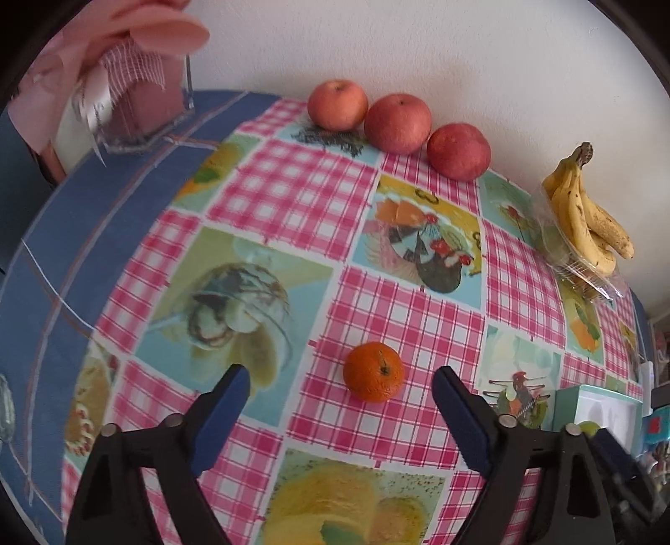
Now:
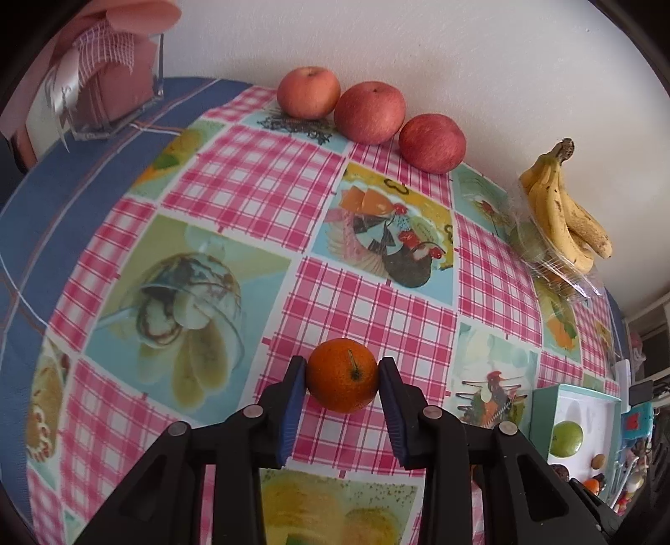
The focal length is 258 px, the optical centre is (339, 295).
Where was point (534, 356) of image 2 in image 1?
[558, 357]
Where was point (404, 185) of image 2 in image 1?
[434, 194]
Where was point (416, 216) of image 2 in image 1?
[446, 225]
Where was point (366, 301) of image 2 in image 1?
[402, 306]
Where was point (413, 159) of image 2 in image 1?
[441, 168]
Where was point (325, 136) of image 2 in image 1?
[357, 148]
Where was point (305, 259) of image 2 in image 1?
[347, 268]
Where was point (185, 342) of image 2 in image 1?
[236, 344]
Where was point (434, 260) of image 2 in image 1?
[464, 267]
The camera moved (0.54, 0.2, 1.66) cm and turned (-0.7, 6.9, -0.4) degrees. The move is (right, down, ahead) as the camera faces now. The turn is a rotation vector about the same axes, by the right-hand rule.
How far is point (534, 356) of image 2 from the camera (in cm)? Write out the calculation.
In image 1: (558, 357)
Lens distortion: too large to triangulate
Depth ≈ 19.5 cm
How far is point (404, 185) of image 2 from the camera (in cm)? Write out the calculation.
In image 1: (434, 194)
Lens distortion: too large to triangulate
Depth ≈ 23.3 cm
